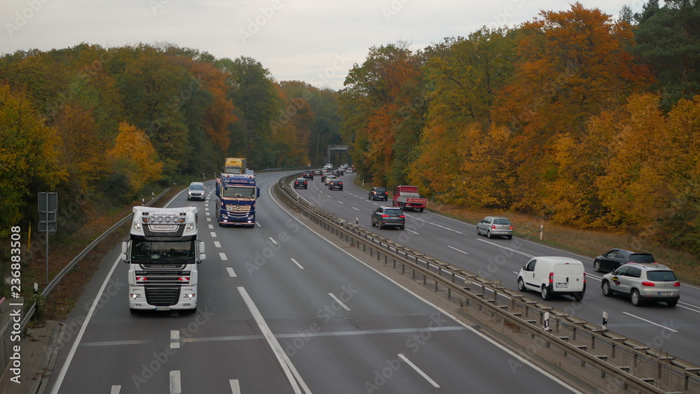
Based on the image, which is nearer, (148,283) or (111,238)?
(148,283)

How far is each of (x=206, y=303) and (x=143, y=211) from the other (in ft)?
12.4

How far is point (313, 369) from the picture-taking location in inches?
531

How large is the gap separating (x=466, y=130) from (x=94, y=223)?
119 ft

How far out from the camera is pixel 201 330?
16.3 m

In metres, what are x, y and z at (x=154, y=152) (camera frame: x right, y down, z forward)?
(-21.08, -4.83, 63.19)

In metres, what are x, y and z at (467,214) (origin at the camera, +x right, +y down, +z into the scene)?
(10.93, 1.63, 54.66)

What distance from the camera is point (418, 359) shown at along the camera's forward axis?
14.3 m

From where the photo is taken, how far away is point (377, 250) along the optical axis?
2912cm

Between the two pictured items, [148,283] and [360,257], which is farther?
[360,257]

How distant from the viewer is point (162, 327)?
16.4 meters

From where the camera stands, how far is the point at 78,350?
14.4 m

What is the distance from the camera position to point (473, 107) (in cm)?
6369

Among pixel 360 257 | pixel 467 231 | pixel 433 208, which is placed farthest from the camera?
pixel 433 208

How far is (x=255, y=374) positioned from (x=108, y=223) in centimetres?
2940

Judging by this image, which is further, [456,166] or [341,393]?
[456,166]

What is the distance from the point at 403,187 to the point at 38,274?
1534 inches

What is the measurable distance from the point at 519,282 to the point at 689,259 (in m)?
16.2

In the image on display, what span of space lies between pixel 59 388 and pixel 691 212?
35234mm

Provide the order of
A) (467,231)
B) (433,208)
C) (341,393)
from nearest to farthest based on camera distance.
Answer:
(341,393), (467,231), (433,208)

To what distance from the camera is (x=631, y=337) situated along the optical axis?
17172 millimetres

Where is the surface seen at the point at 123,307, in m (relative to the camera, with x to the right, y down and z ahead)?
(-7.18, 3.51, 18.59)

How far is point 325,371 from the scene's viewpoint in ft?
43.9
